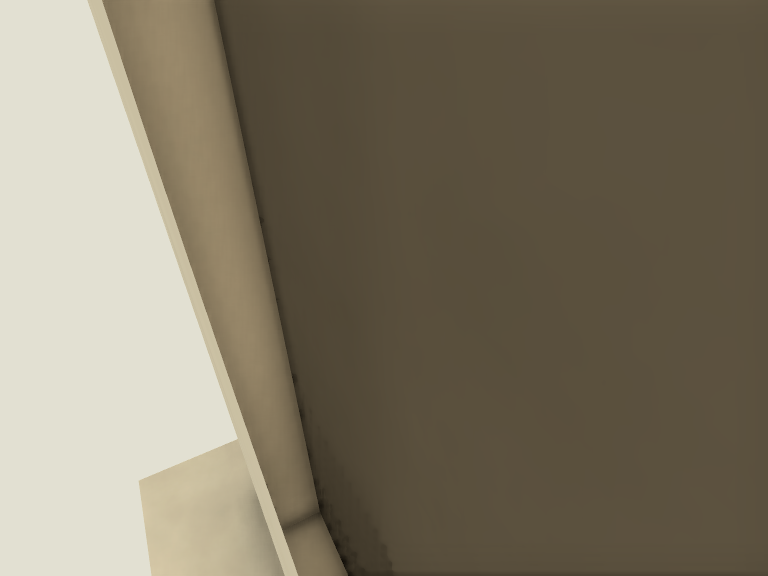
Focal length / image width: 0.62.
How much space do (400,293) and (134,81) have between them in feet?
0.917

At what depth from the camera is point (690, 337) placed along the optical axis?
91mm

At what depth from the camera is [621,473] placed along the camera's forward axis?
0.119 m

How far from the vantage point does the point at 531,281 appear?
0.416 feet

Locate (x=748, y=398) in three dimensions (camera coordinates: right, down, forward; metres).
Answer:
(0.063, 0.019, 0.084)

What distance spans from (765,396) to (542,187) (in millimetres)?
59

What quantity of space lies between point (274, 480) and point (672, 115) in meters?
0.691

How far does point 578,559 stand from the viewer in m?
0.147

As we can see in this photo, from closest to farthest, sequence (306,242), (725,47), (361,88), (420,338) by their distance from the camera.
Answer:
1. (725,47)
2. (361,88)
3. (420,338)
4. (306,242)

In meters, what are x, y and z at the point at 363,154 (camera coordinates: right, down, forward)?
(-0.008, -0.054, 0.197)

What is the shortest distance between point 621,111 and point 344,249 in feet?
0.591

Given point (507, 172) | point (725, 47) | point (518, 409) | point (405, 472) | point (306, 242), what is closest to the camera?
point (725, 47)

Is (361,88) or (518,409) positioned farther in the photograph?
(361,88)

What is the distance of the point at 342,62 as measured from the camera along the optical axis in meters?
0.189

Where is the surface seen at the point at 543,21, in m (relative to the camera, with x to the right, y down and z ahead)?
(0.032, -0.054, 0.098)

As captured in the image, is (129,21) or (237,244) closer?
(129,21)

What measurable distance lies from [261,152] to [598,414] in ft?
1.019

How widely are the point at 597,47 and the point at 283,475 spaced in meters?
0.686

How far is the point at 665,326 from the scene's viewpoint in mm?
95

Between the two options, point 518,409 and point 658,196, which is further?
point 518,409

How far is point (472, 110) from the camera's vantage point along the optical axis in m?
0.127

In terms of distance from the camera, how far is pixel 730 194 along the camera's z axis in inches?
3.01

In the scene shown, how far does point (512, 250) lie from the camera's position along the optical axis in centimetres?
13.0
